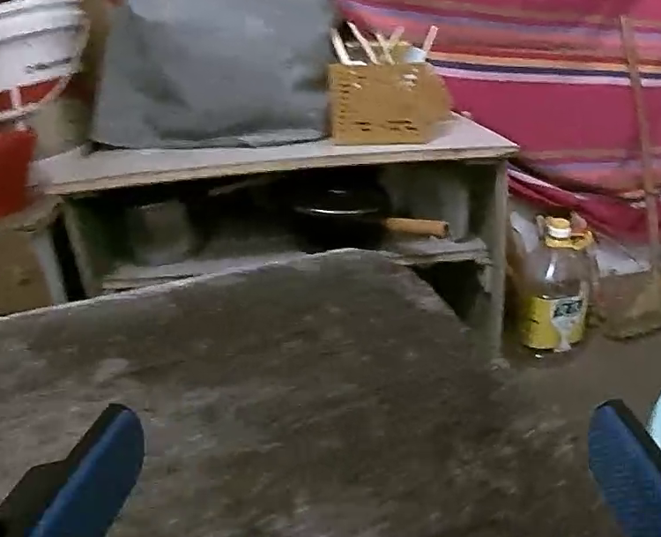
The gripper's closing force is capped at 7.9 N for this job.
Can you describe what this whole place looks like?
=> It looks like a cluttered, worn indoor space with a dark, rough tabletop in the foreground and a low wooden shelf behind it. The shelf holds a grey covered item and a tan container of sticks on top, with dark cookware that has a wooden handle underneath. A striped pink and red cloth hangs behind on the right, above a clear plastic container on the floor, and a white bucket sits at the upper left.
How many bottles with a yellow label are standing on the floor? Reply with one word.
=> One
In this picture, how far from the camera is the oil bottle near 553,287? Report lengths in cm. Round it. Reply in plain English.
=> Close to 113 cm.
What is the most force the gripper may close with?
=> The gripper may close with at most 7.9 N.
